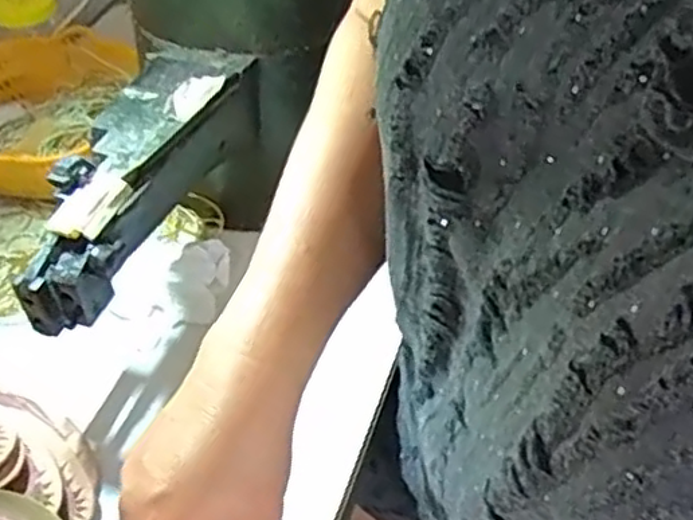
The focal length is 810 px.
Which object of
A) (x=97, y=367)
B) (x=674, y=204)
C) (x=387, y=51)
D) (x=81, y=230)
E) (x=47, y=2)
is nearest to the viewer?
(x=674, y=204)

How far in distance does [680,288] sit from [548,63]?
2.83 inches

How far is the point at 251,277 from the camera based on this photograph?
39.7 centimetres

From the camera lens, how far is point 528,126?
22.7 cm

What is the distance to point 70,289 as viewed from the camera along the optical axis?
20.40 inches

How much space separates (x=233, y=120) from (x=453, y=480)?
0.417 meters

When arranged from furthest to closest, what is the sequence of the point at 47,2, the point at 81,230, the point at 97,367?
the point at 47,2 → the point at 97,367 → the point at 81,230

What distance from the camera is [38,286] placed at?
518 millimetres

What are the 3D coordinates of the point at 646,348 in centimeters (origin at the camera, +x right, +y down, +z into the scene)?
(6.7, 2.0, 18.0)

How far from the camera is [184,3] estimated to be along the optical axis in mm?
660

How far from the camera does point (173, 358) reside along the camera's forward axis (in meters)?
0.670

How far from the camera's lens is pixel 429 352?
0.335 metres

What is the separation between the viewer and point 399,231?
0.311 metres

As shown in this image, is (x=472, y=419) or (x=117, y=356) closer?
(x=472, y=419)

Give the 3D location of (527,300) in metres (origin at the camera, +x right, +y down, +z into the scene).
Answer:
(0.054, 0.012, 0.241)

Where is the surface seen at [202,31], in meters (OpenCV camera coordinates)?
(-0.117, -0.185, 0.661)

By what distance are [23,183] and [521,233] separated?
0.647m

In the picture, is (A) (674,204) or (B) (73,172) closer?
(A) (674,204)

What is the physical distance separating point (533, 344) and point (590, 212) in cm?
4.4

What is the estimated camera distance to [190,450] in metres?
0.347

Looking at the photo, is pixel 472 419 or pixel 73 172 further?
pixel 73 172

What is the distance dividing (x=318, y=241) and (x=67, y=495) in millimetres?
304

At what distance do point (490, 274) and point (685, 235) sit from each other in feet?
0.276
